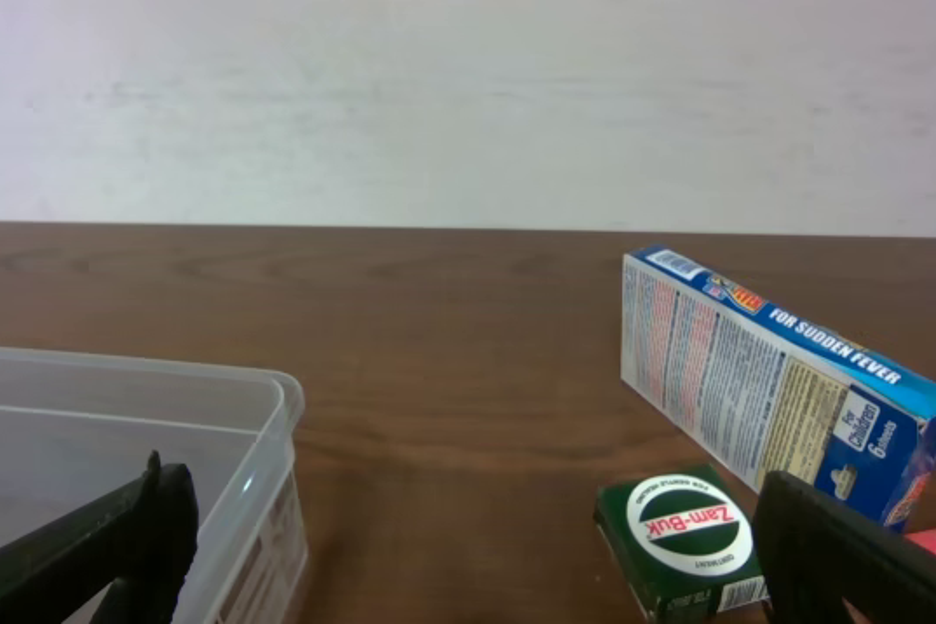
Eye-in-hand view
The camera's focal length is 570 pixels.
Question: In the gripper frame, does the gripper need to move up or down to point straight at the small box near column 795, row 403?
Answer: Down

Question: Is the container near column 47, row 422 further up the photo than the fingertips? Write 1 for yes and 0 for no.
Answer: 1

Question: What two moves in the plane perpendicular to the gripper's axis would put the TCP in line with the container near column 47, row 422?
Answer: 0.205 meters to the left, 0.091 meters down

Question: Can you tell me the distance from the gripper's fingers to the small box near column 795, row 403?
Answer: Around 0.222 meters

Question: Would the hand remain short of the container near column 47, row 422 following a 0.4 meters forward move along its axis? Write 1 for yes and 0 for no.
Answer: 0

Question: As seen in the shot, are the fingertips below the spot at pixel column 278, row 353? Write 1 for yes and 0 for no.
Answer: 1

